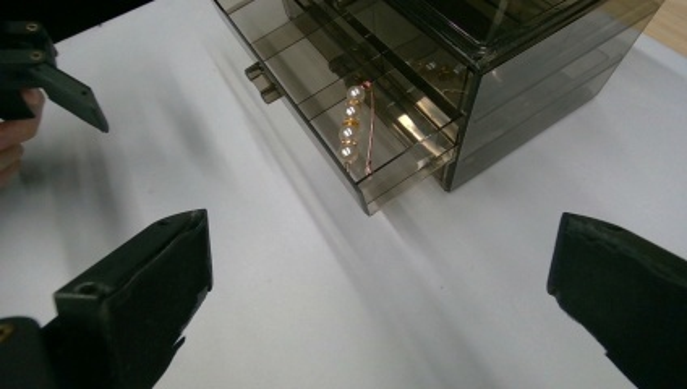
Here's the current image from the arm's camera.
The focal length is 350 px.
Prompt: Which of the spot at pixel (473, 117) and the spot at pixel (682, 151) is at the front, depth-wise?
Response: spot at pixel (473, 117)

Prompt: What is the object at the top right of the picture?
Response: A smoky, see-through plastic drawer box

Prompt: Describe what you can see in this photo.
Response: A smoky, see-through plastic drawer box sits on a white surface with one drawer pulled open, and a pearl-decorated accessory lies inside the drawer. Two dark gripper fingers reach in from the lower left and right. At the upper left, part of a hand is visible beside another dark gripper-like piece.

